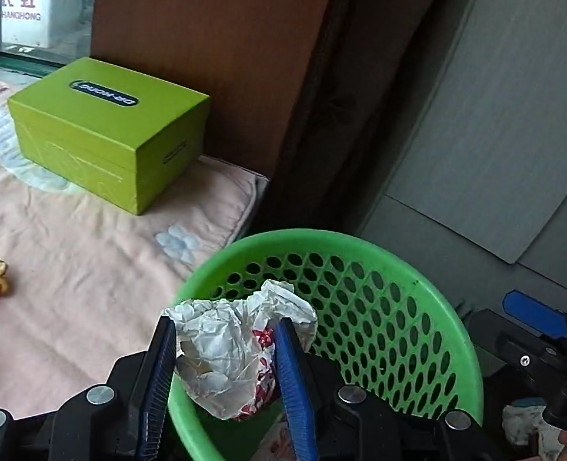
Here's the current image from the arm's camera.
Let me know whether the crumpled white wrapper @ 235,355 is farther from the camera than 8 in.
No

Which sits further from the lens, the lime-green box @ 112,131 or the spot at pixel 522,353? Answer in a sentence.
Checking the spot at pixel 522,353 against the lime-green box @ 112,131, the farther from the camera turns out to be the lime-green box @ 112,131.

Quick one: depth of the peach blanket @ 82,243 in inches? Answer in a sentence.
The image puts the peach blanket @ 82,243 at a depth of 12.2 in.

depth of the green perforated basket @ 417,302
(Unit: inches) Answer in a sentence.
Looking through the camera, the green perforated basket @ 417,302 is about 13.8 in away.

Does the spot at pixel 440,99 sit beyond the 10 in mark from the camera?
Yes

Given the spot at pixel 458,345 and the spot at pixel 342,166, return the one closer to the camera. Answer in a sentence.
Between the spot at pixel 458,345 and the spot at pixel 342,166, the one closer to the camera is the spot at pixel 458,345.

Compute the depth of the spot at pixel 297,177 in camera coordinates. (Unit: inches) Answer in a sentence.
The spot at pixel 297,177 appears at a camera distance of 33.4 in.

